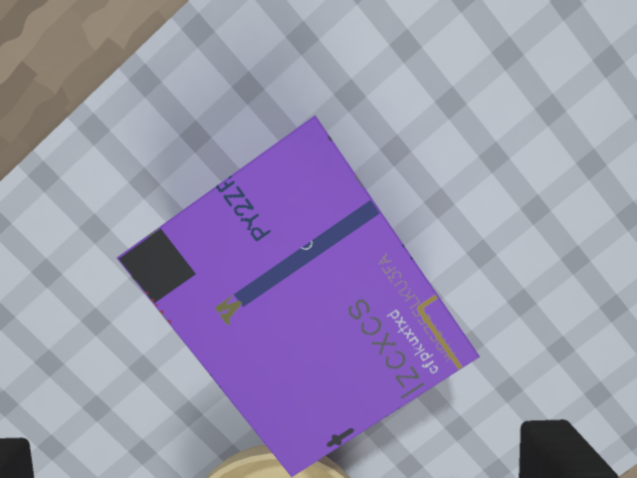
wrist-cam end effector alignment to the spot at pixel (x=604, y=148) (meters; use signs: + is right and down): 0.16, -0.06
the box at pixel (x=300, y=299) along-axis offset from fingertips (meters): 0.10
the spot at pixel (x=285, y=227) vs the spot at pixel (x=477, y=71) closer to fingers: spot at pixel (x=285, y=227)
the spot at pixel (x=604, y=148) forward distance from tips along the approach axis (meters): 0.18
